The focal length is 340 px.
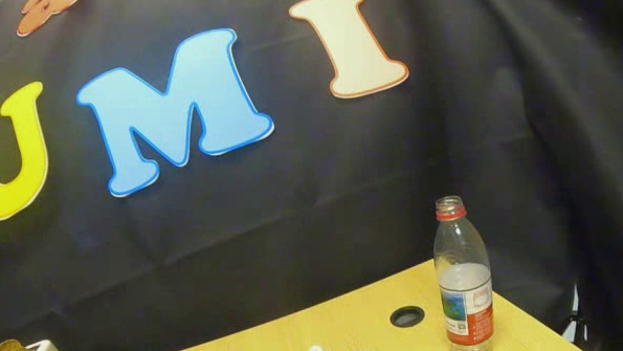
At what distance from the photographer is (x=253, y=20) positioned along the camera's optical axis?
2.196 ft

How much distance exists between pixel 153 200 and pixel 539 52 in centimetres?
83.1

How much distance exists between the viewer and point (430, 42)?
652 mm

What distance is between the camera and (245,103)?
0.67 metres

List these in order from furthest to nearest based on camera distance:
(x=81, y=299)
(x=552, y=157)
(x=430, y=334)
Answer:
(x=81, y=299), (x=552, y=157), (x=430, y=334)

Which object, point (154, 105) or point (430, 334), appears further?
point (154, 105)

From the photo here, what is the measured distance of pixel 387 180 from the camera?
2.255 feet

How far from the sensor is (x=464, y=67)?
62.3cm

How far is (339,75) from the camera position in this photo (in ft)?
2.21

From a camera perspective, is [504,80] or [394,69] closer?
[504,80]

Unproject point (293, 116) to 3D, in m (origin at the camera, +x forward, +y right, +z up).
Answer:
(0.675, -0.035, 0.137)

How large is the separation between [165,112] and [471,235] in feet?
2.02

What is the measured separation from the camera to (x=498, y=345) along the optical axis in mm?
322

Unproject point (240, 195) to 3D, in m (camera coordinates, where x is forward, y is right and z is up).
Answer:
(0.667, -0.143, -0.042)

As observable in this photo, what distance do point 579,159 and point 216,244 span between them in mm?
739

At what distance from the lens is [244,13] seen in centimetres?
66.8

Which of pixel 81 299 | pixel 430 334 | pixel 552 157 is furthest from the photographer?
pixel 81 299

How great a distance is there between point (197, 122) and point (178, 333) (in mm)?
541

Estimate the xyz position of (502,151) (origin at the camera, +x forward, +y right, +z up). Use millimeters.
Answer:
(611, 384, 78)

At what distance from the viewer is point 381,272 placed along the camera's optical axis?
2.278ft

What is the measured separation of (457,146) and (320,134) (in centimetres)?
28.8

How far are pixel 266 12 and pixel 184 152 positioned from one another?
1.310ft

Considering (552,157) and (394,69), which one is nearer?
(552,157)
